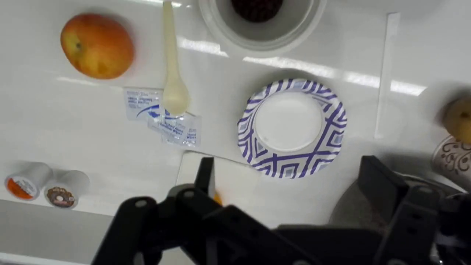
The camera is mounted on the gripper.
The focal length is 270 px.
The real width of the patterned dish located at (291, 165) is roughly 14.5 cm.
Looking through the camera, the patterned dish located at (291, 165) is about 40.1 cm away.
